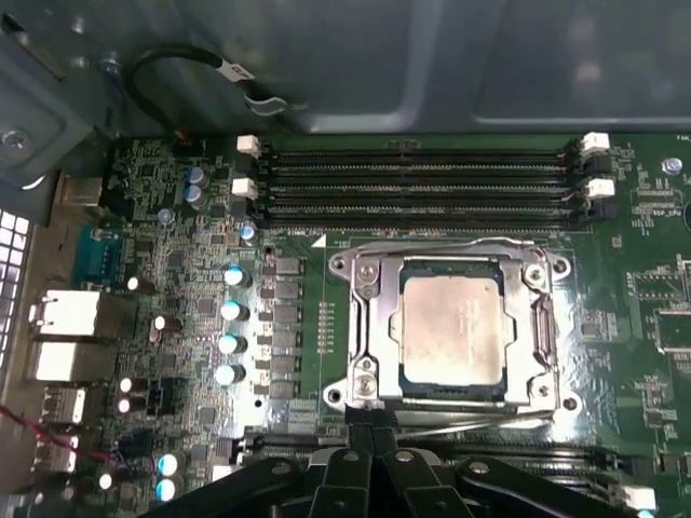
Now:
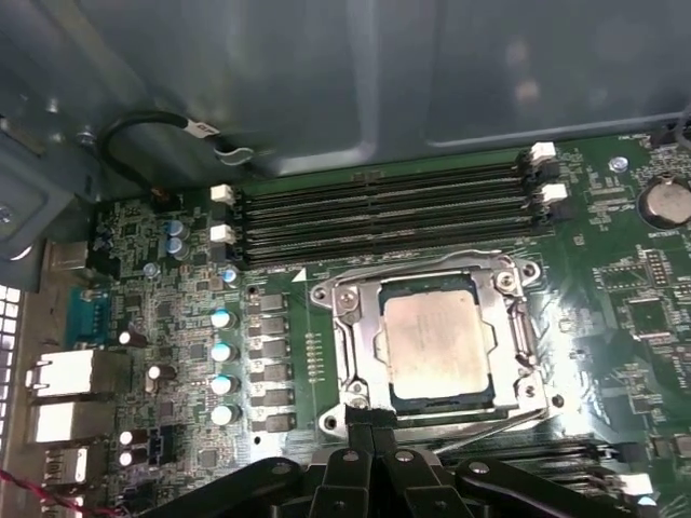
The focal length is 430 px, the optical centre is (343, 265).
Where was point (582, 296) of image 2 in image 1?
[611, 300]
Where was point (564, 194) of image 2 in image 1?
[611, 192]
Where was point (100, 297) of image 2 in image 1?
[111, 238]
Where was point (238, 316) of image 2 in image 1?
[251, 275]
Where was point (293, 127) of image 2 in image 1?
[332, 82]
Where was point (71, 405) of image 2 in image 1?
[73, 345]
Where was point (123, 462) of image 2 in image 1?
[121, 409]
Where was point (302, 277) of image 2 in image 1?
[322, 244]
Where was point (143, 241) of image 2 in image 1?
[159, 184]
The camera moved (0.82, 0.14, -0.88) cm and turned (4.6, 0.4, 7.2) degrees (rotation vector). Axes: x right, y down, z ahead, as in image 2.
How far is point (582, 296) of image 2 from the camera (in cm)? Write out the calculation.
Match in image 1: (611, 300)
Lens distortion: small
Corrected for the turn = (611, 300) rotated by (-4.6, -0.4, -7.2) degrees = (613, 301)
Parallax in x = 613 - 582 = 31 px
Pixels from centre = 613 - 343 = 270 px
Depth = (focal length · move right - pixels from centre · move ahead) / parallax = (430 · 0.82 - 270 · (-0.88)) / 31 = (352.6 - (-237.6)) / 31 = 590.2 / 31 = 19.0 cm
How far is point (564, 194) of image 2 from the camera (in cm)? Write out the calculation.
Match in image 1: (611, 192)
Lens distortion: small
Corrected for the turn = (611, 192) rotated by (-4.6, -0.4, -7.2) degrees = (594, 195)
Parallax in x = 594 - 564 = 30 px
Pixels from centre = 594 - 343 = 251 px
Depth = (focal length · move right - pixels from centre · move ahead) / parallax = (430 · 0.82 - 251 · (-0.88)) / 30 = (352.6 - (-220.88)) / 30 = 573.48 / 30 = 19.1 cm
